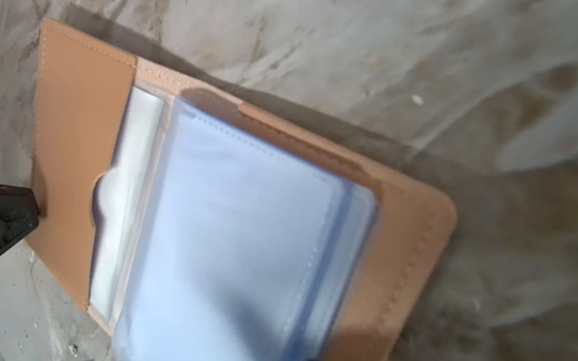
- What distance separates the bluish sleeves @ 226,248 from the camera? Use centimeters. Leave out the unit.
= 11.2
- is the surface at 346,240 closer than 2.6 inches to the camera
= No.
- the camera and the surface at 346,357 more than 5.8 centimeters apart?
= Yes.
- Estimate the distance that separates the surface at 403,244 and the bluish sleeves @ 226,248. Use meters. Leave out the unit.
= 0.046
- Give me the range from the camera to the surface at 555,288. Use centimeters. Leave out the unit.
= 9.0
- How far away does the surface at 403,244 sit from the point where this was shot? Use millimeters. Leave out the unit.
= 96
